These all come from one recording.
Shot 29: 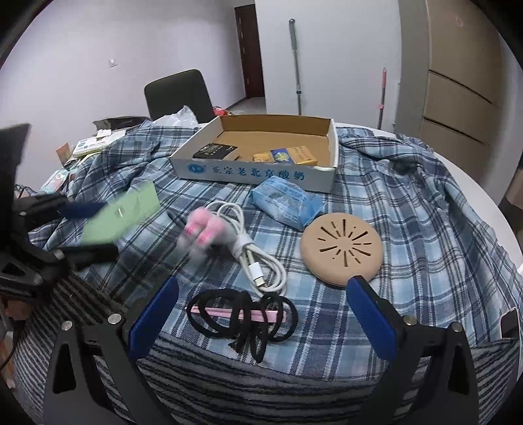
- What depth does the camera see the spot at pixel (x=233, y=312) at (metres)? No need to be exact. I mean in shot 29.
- Approximately 0.12m.
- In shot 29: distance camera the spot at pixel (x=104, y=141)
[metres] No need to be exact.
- Approximately 0.41m.
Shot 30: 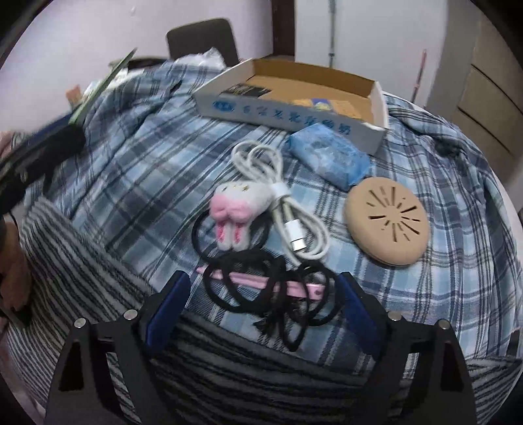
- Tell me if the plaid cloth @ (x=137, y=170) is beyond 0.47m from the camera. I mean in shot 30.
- No.
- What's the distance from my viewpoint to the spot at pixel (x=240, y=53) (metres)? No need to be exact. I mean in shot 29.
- Approximately 3.01m.
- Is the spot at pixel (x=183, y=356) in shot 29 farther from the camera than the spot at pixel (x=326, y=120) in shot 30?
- No.
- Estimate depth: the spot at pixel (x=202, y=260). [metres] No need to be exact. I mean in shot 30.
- Approximately 0.14m.
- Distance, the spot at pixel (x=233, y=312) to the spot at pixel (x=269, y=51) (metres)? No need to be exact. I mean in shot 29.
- Approximately 1.49m.
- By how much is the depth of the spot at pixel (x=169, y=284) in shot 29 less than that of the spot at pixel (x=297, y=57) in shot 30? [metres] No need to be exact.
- 0.94m.
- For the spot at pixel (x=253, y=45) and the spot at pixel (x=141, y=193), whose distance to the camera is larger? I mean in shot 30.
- The spot at pixel (x=253, y=45).
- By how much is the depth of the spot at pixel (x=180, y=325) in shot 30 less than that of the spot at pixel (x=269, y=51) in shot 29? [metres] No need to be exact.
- 0.92m.
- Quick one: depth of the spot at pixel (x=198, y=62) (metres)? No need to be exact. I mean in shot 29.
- Approximately 2.10m.
